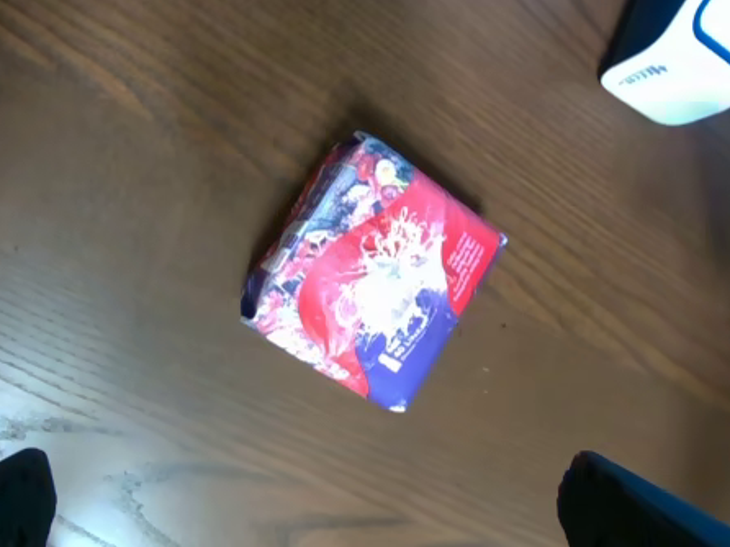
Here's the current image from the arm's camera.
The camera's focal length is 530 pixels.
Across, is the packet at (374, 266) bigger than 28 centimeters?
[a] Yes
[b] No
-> b
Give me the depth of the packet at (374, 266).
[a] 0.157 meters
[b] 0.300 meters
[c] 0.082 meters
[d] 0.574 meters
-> b
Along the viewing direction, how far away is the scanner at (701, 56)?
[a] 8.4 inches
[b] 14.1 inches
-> b
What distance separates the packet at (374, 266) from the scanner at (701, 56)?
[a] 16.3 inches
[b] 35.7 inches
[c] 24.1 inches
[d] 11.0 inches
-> d
